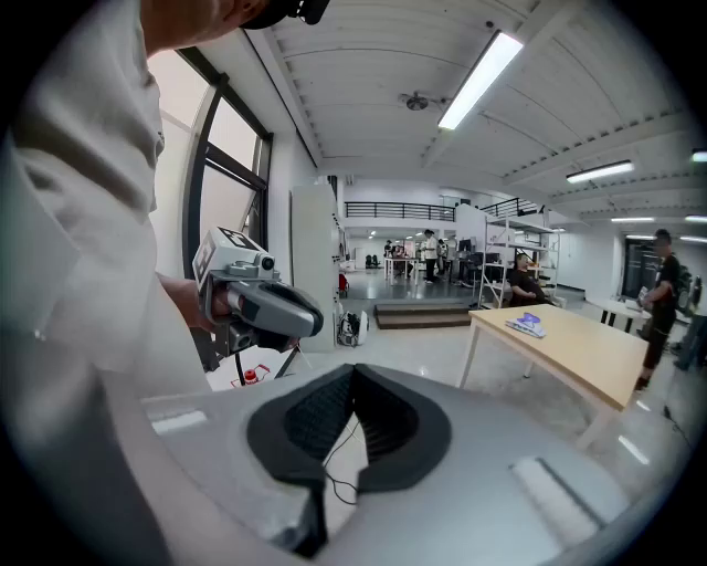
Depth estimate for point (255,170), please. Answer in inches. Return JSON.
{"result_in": 60.4}
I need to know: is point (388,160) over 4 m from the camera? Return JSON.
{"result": false}
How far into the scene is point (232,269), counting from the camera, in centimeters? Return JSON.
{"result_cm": 16.5}
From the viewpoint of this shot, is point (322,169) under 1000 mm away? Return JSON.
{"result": false}
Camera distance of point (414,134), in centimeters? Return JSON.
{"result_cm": 190.5}
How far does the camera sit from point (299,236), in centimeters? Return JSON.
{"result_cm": 168.7}
